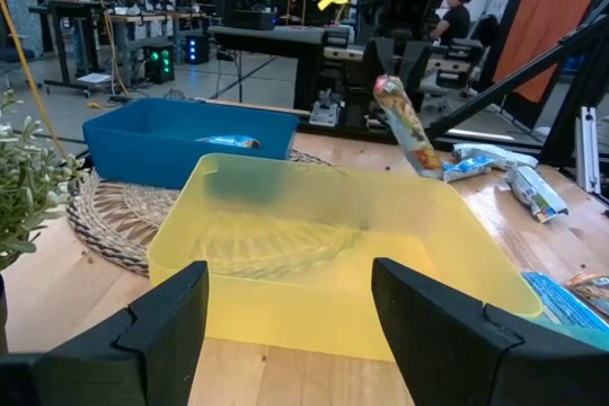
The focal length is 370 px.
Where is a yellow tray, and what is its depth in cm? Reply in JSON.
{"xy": [290, 224], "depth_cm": 41.1}
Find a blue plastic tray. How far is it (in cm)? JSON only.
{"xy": [147, 152], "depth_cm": 44.1}
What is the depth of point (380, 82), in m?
0.392
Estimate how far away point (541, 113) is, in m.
3.655
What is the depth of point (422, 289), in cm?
8.2
